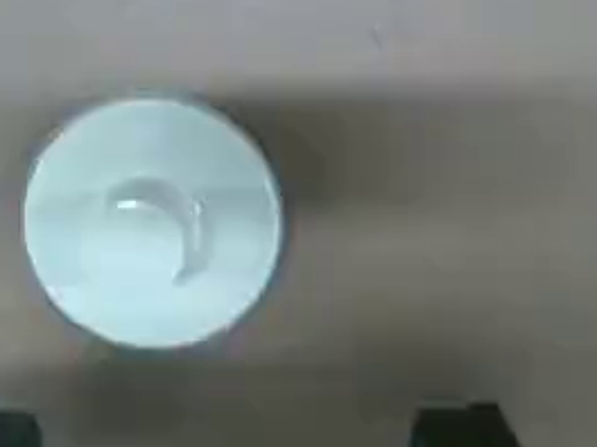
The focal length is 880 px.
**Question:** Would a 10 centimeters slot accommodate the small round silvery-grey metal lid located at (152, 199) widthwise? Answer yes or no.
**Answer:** yes

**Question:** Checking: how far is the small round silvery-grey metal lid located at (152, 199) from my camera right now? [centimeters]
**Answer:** 20 centimeters

